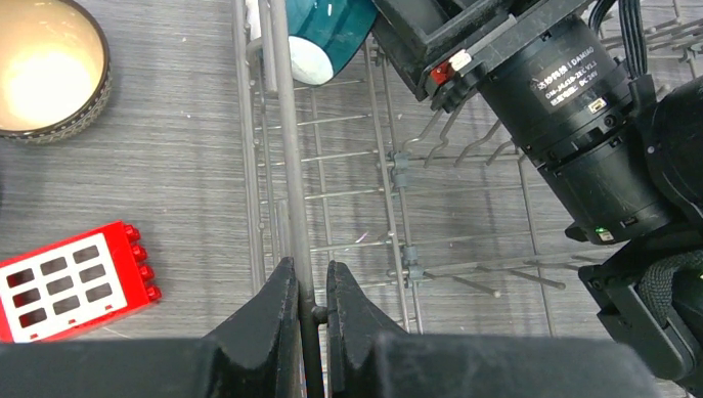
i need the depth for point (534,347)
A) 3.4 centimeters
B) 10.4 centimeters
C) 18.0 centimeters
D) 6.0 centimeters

A) 3.4 centimeters

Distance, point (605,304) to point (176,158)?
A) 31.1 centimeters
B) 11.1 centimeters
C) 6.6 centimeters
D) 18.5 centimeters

A) 31.1 centimeters

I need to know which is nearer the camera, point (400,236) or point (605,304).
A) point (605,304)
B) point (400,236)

A) point (605,304)

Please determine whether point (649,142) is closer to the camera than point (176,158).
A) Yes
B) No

A) Yes

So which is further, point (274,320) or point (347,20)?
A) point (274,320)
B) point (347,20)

B) point (347,20)

